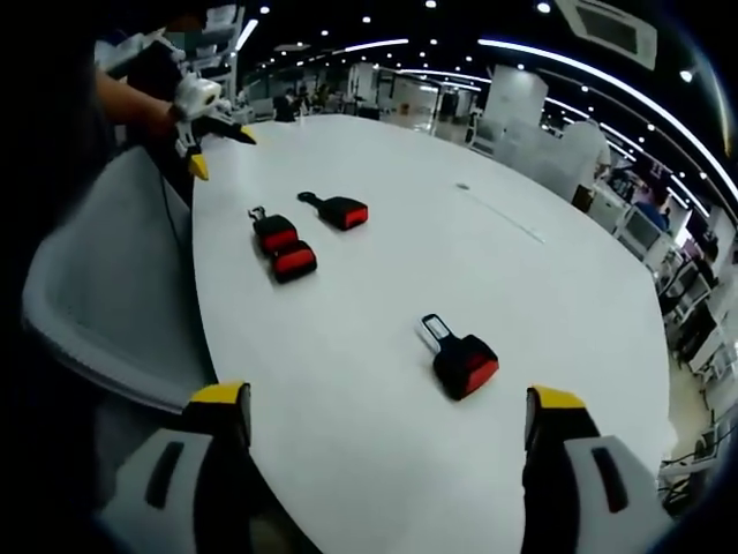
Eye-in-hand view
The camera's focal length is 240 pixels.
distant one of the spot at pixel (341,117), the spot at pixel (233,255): the spot at pixel (341,117)
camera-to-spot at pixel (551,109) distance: 2.882 meters
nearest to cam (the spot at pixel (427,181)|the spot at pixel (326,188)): the spot at pixel (326,188)
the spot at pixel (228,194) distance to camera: 0.432 meters
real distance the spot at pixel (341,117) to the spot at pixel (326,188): 1.468 meters
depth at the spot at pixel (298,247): 0.269 meters
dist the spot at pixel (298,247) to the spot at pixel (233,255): 0.111 meters
